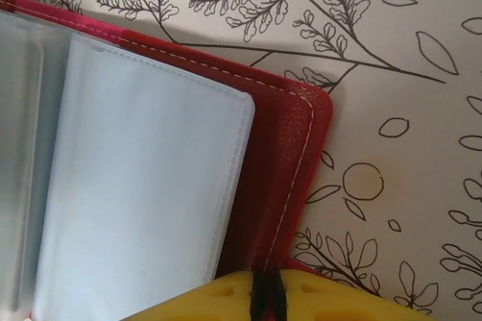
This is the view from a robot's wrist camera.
- side offset from the jaws to the card holder located at [285, 154]: 0.4 cm to the right
- camera range to the card holder located at [285, 154]: 8.7 cm
- in-hand camera vertical offset from the gripper's centerline to the card holder located at [285, 154]: 3.3 cm up
